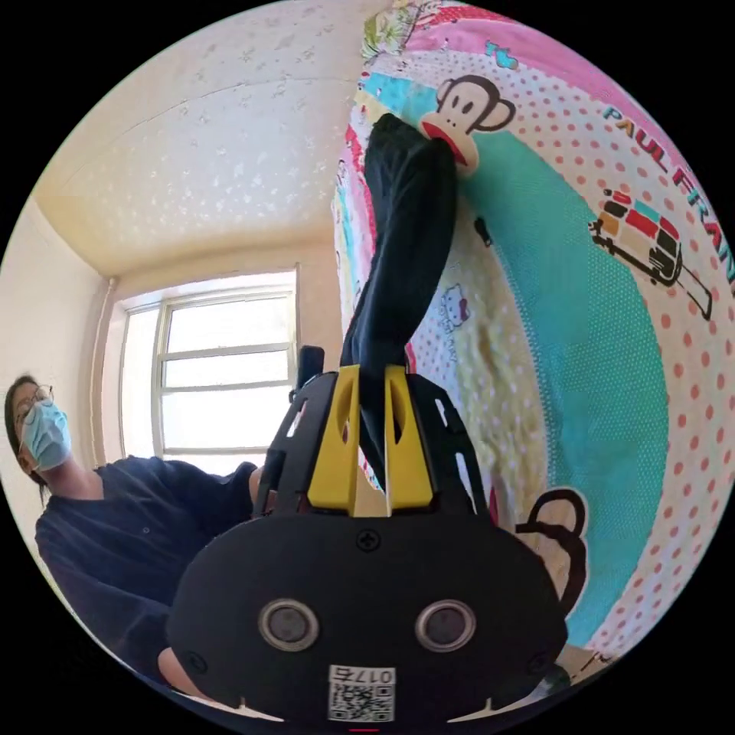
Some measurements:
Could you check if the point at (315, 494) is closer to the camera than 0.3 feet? Yes
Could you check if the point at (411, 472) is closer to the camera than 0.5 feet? Yes
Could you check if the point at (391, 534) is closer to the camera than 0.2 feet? Yes
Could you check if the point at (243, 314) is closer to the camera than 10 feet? Yes
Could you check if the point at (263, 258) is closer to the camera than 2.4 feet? No
